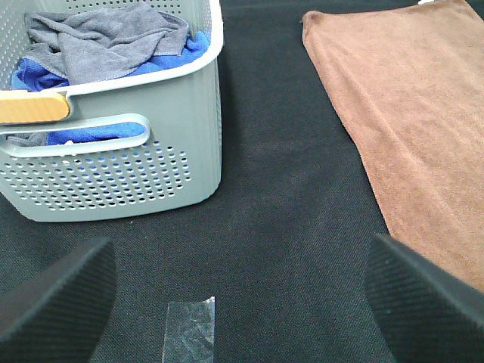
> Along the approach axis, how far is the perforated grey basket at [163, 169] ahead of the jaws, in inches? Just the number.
9.4
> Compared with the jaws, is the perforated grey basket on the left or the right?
left
